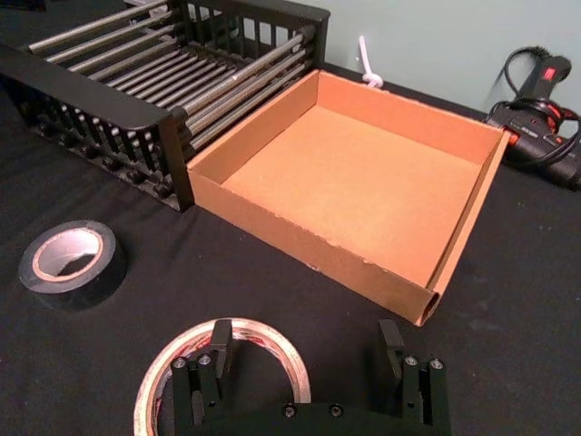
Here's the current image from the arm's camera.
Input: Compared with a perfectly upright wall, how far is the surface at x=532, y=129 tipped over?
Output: ~61°.
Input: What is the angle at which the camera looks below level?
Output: ~47°.
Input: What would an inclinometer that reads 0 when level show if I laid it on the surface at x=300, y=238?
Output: ~89°.
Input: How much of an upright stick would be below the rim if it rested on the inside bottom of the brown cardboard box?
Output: ~3.8 cm.
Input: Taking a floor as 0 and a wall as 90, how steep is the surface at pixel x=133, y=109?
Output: ~0°.
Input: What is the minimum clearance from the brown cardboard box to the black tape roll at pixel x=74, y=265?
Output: ~6.6 cm.
